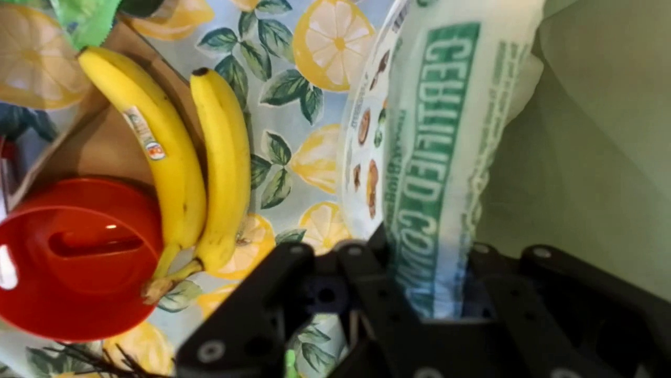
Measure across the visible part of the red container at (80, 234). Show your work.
Physical size ~ 12.8 cm
Edges: (81, 178), (81, 341)
Apparent size = 341 - 178 = 163 px
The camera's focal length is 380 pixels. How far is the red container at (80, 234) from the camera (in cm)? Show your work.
Depth = focal length * physical size / apparent size = 380 * 12.8 / 163 = 29.8 cm
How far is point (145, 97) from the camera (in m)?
0.284
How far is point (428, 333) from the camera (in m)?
0.082
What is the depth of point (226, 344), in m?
0.086
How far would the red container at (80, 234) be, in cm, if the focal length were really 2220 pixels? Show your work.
Depth = focal length * physical size / apparent size = 2220 * 12.8 / 163 = 174.3 cm
